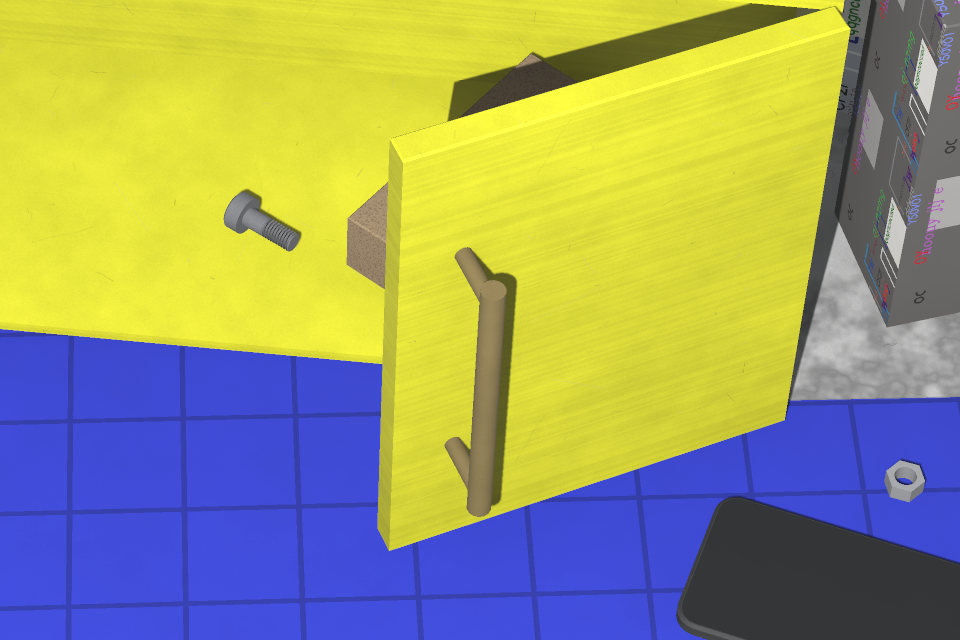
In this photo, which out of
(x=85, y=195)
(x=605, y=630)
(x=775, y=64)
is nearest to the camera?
(x=775, y=64)

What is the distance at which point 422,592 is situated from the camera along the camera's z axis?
1711 mm

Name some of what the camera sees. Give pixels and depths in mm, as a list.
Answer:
- nut (906, 473): 1759 mm

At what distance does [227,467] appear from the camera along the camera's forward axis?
68.93 inches

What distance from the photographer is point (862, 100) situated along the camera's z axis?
5.856ft

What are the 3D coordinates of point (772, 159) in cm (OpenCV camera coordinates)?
(12.5, -6.9, 161.5)

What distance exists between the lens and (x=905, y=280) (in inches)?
70.52

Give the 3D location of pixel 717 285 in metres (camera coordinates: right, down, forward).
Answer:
(0.105, -0.015, 1.669)

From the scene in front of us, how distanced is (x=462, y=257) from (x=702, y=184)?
0.372 feet

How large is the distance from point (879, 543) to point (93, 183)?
16.74 inches

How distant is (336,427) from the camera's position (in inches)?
69.60

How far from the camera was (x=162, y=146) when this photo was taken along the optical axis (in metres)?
1.865

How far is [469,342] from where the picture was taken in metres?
1.624

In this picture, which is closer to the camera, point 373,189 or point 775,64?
point 775,64

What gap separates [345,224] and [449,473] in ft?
0.631

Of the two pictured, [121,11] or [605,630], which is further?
[121,11]

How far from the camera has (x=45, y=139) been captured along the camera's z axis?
1865mm

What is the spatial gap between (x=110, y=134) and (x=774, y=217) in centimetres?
38.4
